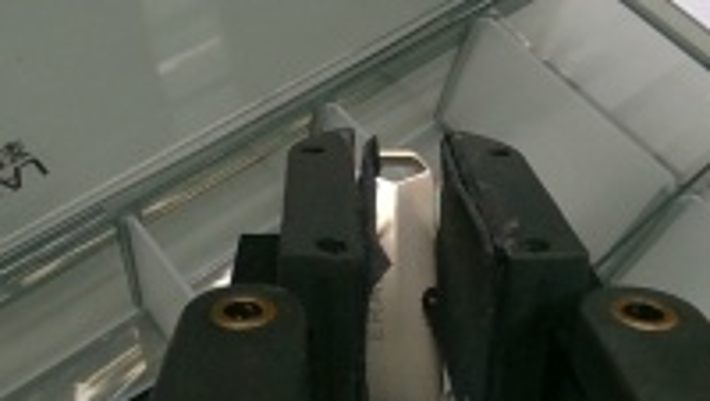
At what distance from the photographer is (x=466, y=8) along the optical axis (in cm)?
20.1

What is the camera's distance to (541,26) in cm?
22.0

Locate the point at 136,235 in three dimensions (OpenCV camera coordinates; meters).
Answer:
(-0.041, 0.007, 0.143)

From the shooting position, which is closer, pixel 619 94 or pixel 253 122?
pixel 253 122

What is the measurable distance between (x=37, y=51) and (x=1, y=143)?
0.032 metres

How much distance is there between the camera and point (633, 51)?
20.6cm

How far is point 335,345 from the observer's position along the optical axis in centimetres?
6.7

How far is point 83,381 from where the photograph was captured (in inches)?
6.53

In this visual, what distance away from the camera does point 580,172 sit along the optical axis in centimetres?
18.7

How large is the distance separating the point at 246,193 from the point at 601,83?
0.343 feet

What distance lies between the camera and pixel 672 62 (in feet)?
0.650

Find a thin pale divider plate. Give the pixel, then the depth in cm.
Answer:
(402, 306), 8.5 cm

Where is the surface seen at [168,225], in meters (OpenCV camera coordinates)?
(-0.046, 0.006, 0.191)

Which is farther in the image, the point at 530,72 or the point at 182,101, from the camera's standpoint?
the point at 182,101

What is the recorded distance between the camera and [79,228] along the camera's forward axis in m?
0.144

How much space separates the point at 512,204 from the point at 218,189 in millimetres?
134

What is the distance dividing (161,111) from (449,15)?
0.259ft

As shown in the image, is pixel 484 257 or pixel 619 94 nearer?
pixel 484 257
